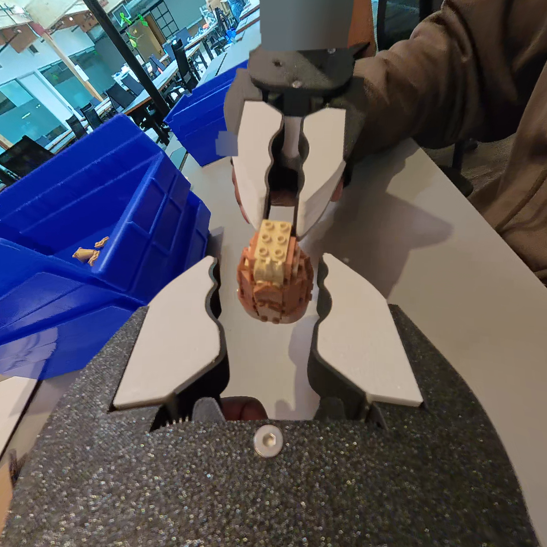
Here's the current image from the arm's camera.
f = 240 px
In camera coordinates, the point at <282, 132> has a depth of 15.6 cm.
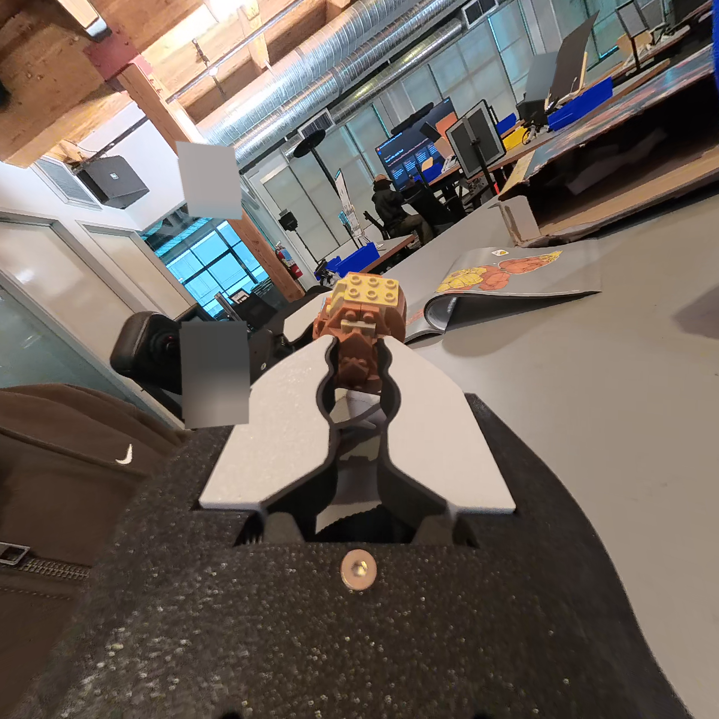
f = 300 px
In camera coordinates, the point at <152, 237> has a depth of 446.2 cm.
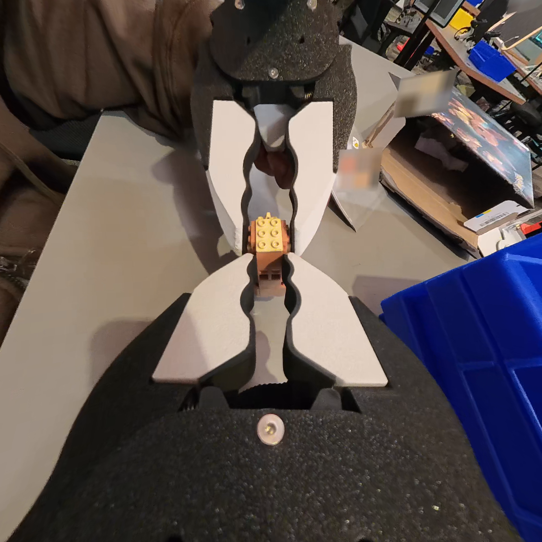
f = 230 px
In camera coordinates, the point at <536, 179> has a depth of 332.1 cm.
